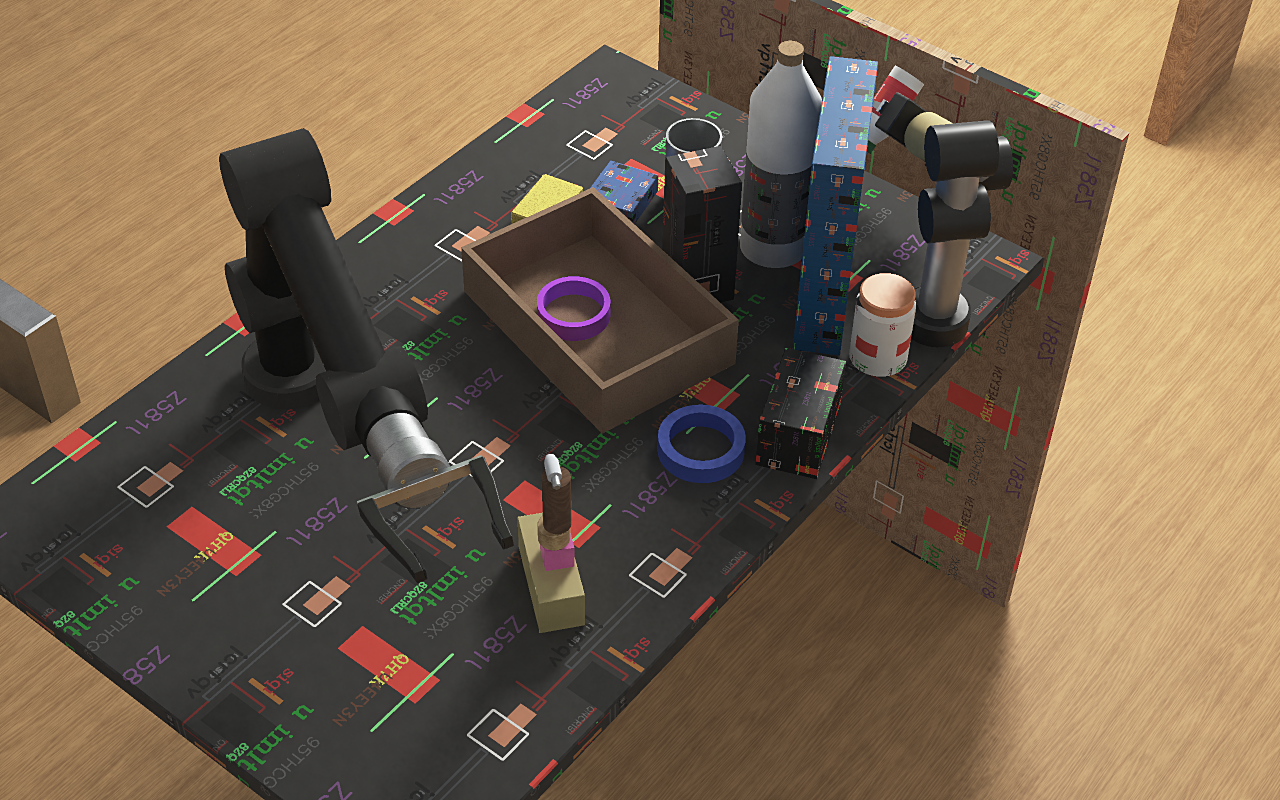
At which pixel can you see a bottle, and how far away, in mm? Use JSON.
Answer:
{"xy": [779, 161], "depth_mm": 2306}

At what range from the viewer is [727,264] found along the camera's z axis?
2341 mm

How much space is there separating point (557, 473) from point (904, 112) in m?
0.76

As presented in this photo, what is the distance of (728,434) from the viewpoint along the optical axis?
2.22m

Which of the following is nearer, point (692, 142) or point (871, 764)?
point (692, 142)

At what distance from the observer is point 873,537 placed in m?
3.27

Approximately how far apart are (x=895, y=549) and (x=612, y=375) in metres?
1.11

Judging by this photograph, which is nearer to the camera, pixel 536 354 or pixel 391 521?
pixel 391 521

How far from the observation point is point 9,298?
332.2 centimetres

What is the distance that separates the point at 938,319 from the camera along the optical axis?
91.37 inches

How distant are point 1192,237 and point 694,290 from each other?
1.87 metres

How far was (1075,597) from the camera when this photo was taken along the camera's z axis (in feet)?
10.46

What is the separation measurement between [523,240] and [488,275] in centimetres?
10.4

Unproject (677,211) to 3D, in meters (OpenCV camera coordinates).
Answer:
(0.045, -0.228, 2.284)

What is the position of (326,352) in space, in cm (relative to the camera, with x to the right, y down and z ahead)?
(-32.4, -4.9, 195.3)

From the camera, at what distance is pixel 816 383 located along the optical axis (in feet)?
7.16

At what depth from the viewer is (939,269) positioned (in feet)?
7.43

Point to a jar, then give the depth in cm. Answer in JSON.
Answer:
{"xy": [883, 325], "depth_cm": 223.1}

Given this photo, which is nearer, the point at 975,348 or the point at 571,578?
the point at 571,578
